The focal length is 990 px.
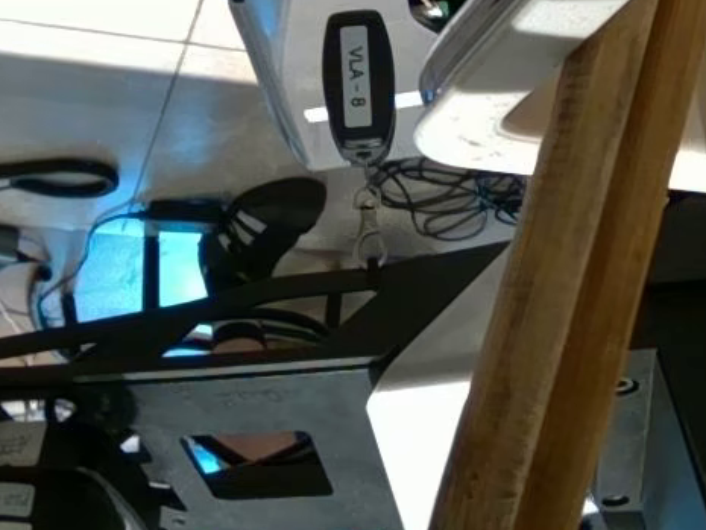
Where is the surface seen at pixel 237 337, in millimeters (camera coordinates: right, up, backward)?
(-47, -28, -382)

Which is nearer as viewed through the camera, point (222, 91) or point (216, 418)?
point (216, 418)

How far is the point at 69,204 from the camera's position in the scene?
4.489ft

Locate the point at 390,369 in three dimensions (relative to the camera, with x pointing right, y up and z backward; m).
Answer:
(0.011, -0.036, -0.349)

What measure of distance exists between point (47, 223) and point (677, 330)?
121.0 cm

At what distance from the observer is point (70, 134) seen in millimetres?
1235

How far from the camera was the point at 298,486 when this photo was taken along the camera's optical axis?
0.419m

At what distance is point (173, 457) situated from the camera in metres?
0.401

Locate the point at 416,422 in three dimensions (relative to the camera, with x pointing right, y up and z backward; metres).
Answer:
(0.021, -0.057, -0.365)

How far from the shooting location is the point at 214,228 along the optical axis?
4.714ft

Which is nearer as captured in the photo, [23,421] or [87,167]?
[23,421]

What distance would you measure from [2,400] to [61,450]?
0.030m

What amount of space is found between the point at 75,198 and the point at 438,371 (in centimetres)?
109.5

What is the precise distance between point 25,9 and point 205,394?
0.776 metres

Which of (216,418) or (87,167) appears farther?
(87,167)

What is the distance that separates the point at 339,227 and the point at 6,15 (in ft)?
1.851

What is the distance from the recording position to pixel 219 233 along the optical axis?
1.434 meters

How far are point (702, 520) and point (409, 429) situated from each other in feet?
0.343

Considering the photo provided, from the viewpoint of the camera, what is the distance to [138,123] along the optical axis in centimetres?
122.5

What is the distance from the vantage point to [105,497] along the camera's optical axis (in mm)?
394

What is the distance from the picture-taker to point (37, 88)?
1140 mm
